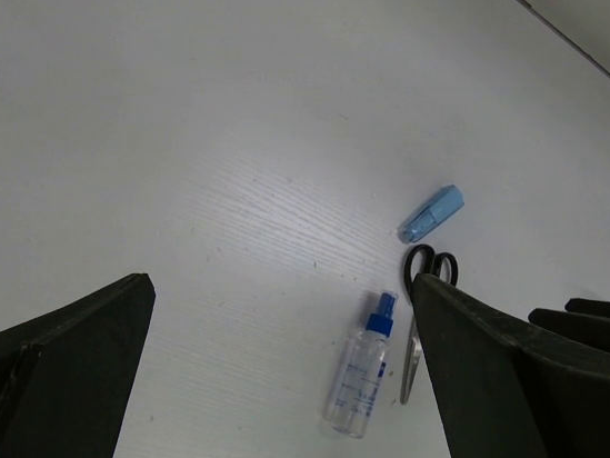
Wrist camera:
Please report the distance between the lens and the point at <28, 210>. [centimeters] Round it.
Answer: 31
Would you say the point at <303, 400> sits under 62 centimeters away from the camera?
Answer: yes
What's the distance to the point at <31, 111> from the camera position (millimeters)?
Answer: 313
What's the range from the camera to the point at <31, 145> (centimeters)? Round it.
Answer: 31
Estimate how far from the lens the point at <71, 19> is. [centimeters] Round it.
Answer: 33
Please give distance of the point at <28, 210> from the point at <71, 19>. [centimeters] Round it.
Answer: 15
